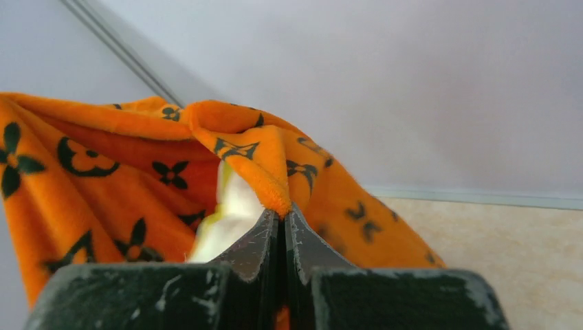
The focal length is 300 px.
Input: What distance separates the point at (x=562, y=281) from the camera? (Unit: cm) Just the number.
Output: 49.9
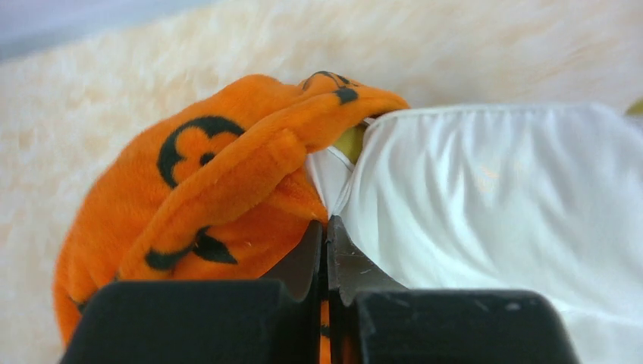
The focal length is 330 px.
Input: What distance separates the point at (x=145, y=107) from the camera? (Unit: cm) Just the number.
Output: 35.3
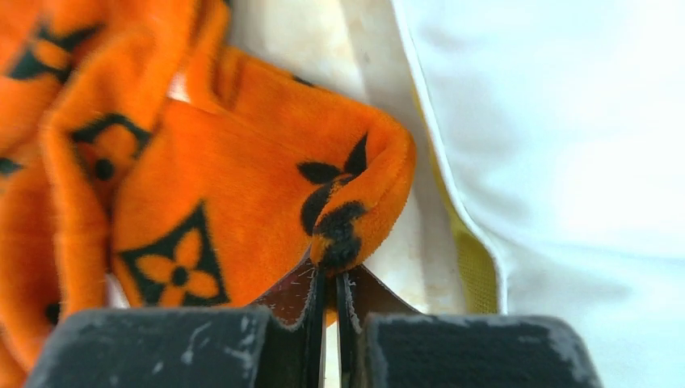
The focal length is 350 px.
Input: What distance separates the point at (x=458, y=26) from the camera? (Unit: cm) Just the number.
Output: 14.9
